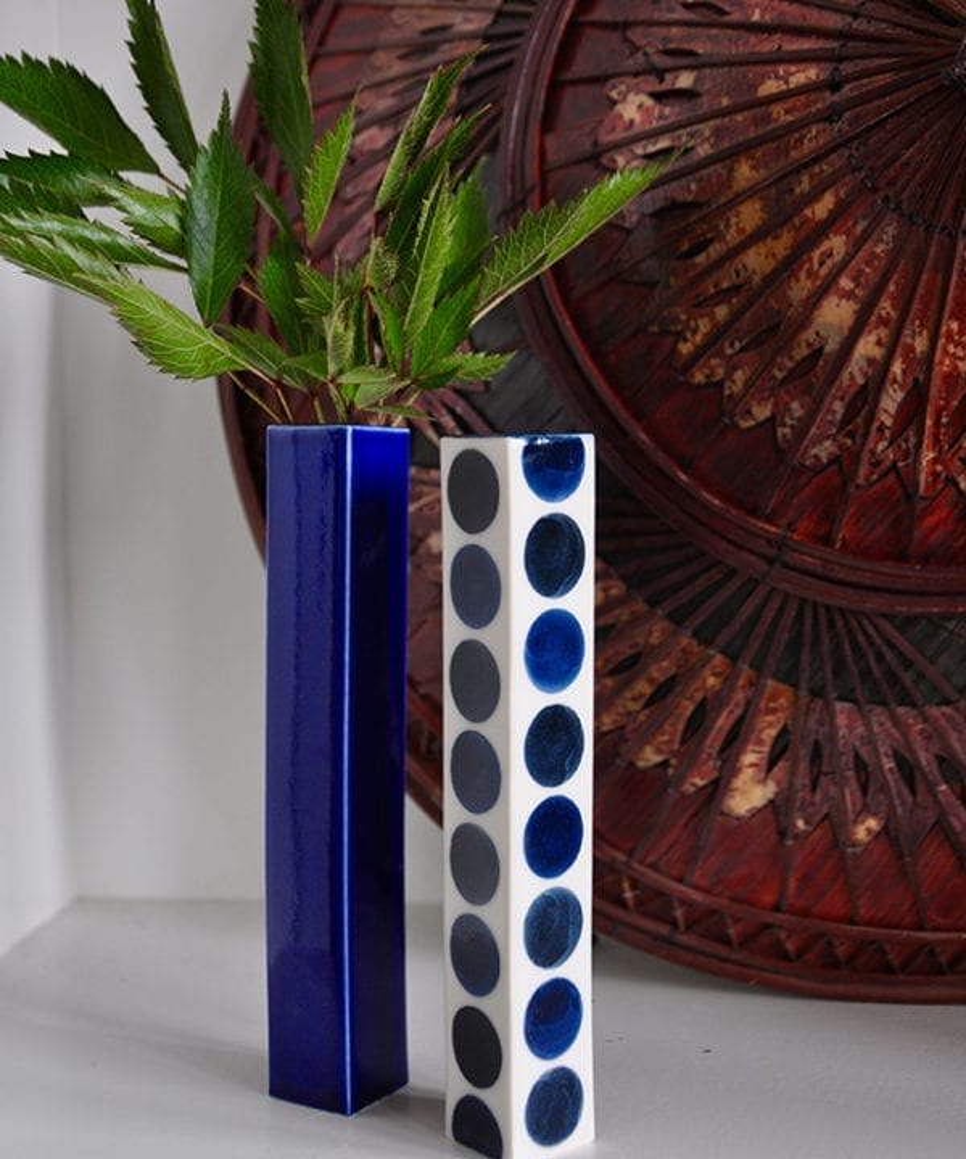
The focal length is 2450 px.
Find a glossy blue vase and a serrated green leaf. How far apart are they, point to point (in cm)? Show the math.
Glossy blue vase: pixel (334, 765), depth ≈ 87.5 cm
Serrated green leaf: pixel (218, 219), depth ≈ 87.1 cm
Gap across the image ≈ 19.9 cm
Depth gap = 87.5 - 87.1 = 0.4 cm
Straight-line distance = √(gap across the image² + depth gap²) = √(19.9² + 0.4²) = 19.9 cm
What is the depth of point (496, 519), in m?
0.826
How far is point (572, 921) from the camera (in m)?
0.855
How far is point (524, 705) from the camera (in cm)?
83.3
